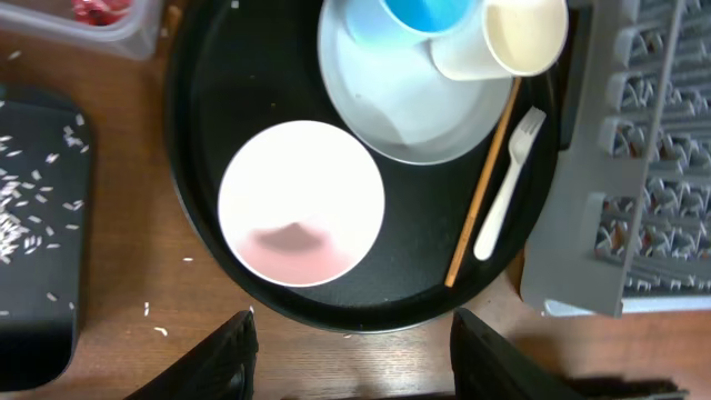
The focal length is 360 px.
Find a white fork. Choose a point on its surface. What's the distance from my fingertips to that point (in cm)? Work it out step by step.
Where the fingertips would meet: at (352, 328), depth: about 9.5 cm
White fork: at (524, 135), depth: about 36.7 cm
Forward = object depth - fingertip depth = 36.7 - 9.5 = 27.2 cm
Right of the fingertips: about 17.3 cm
Down from the fingertips: about -10.1 cm
Distance = sqrt(forward^2 + right^2 + down^2) = sqrt(27.2^2 + 17.3^2 + (-10.1)^2) = 33.8 cm
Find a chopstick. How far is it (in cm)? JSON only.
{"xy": [500, 133], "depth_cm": 35.8}
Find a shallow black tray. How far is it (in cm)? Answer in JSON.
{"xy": [246, 83], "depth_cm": 27.8}
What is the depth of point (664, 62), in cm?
29.4
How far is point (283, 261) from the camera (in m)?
0.28
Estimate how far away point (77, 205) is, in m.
0.25
